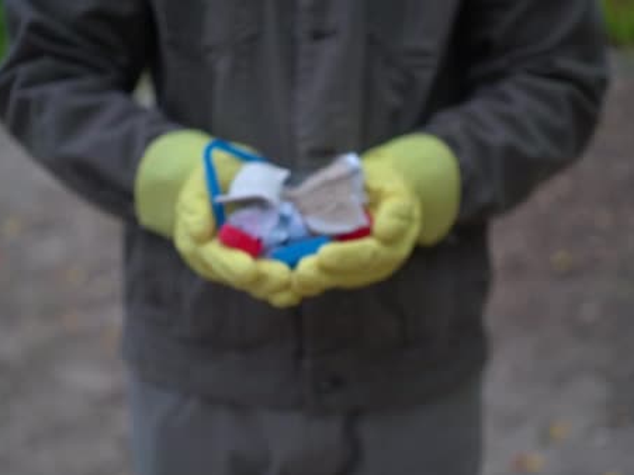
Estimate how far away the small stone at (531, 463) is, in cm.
255.9
